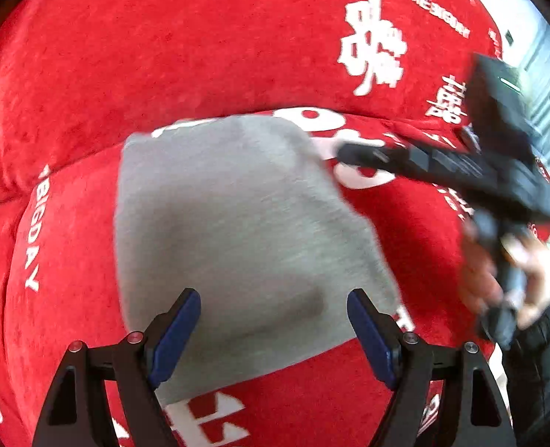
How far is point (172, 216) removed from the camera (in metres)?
0.17

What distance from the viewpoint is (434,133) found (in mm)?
455

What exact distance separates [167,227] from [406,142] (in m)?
0.49

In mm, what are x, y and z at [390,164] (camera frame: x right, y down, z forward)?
(77, -40, 135)

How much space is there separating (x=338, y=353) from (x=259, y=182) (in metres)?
0.16

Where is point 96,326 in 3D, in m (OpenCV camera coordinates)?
(-0.156, 0.088, 0.139)

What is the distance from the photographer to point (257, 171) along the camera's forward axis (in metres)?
0.20

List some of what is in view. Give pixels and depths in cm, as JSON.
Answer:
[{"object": "red sofa cover", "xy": [161, 70], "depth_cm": 19.6}, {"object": "small grey garment", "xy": [235, 237], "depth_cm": 16.9}]

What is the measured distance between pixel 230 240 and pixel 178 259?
0.135 feet

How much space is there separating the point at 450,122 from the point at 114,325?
2.635 feet

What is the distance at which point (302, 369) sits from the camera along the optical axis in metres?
0.15

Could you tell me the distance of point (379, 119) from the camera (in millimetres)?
415

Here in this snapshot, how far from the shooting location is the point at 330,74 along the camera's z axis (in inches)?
11.17

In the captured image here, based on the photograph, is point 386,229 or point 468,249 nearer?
point 468,249

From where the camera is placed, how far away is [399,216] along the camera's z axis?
253mm

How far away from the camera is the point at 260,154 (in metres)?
0.22

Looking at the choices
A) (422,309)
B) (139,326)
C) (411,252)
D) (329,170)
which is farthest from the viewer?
(329,170)

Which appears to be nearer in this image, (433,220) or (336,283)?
(336,283)
